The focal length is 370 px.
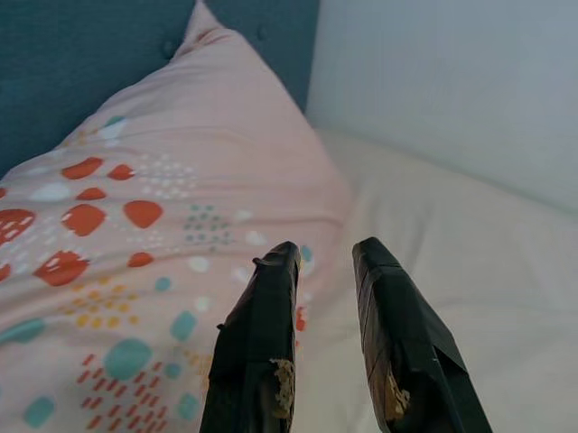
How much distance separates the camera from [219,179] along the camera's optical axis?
39.2cm

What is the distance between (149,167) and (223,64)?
8.70 inches

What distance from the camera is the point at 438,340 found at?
2.66 inches

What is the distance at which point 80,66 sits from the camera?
15.40 inches

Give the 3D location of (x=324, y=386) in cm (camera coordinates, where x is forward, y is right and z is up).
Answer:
(41.4, 4.1, -19.9)

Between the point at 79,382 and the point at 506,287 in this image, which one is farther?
the point at 506,287

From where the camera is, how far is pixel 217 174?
1.291 ft

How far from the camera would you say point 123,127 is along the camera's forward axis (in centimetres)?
38.8

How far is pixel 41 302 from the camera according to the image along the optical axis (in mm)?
259

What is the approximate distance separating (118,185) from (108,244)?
63 millimetres

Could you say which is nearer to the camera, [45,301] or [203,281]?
[45,301]

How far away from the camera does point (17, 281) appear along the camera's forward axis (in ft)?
0.847

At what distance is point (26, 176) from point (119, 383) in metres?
0.193

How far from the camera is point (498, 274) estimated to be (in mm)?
573

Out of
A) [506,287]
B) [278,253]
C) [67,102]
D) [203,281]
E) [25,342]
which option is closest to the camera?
[278,253]

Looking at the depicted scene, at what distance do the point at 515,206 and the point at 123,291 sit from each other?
765 millimetres

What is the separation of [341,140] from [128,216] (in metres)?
0.644

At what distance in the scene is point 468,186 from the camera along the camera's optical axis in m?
0.787

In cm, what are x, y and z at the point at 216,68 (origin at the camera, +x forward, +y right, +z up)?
(49.8, -9.8, 19.5)

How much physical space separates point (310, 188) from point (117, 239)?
9.57 inches

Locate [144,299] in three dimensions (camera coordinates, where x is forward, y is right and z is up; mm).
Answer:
(295, -116, -71)

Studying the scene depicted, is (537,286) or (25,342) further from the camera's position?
(537,286)

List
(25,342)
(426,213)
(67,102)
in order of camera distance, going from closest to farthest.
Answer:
(25,342) → (67,102) → (426,213)
